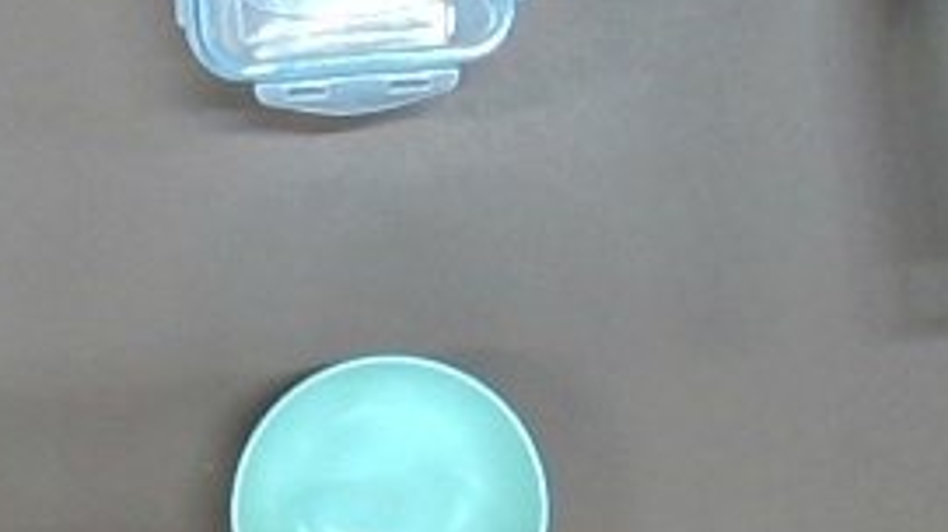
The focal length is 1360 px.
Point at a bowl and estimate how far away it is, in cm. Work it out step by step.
Location: (390, 495)
Edges: (232, 512), (547, 512)
Apparent span = 547 - 232 = 315 px
True span ~ 13.8 cm
Distance = focal length * true span / apparent span = 1360 * 13.8 / 315 = 59.6 cm
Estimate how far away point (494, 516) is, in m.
0.61
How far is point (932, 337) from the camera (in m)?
0.62
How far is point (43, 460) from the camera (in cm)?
62.0
